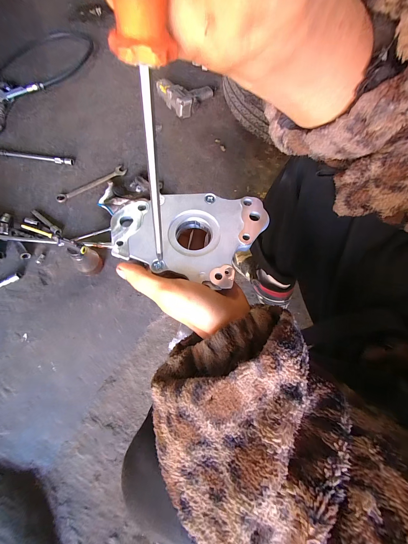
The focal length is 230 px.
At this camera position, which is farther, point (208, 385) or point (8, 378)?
point (8, 378)

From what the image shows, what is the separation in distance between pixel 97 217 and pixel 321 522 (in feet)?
2.686

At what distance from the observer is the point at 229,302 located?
208 mm

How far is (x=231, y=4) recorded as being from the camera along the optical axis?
0.081 meters

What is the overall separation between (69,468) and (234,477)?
0.668 m

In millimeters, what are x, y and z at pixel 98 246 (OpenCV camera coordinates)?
(-324, -77, 696)

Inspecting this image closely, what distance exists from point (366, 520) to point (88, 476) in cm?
70.6

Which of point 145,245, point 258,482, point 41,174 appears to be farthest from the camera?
point 41,174

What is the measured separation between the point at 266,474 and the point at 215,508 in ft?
0.169

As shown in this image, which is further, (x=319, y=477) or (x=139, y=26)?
(x=319, y=477)

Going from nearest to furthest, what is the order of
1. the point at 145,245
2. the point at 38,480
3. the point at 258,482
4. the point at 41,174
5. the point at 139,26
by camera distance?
the point at 139,26 → the point at 258,482 → the point at 145,245 → the point at 38,480 → the point at 41,174

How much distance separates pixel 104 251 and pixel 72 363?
33.5 cm

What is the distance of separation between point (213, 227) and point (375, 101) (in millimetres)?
149

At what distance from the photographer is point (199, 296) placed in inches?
7.57

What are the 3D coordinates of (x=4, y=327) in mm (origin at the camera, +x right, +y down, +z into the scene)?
(-543, 150, 615)

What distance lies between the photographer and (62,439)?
23.35 inches

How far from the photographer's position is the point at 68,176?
0.812m

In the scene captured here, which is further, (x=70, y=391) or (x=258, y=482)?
(x=70, y=391)

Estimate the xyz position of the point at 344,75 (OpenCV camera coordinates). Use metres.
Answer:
(0.084, -0.117, 0.135)

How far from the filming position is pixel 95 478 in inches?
23.06

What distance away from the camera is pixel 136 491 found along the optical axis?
0.191 meters

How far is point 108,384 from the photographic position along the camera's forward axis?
644 mm

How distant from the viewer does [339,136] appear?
16.9 cm
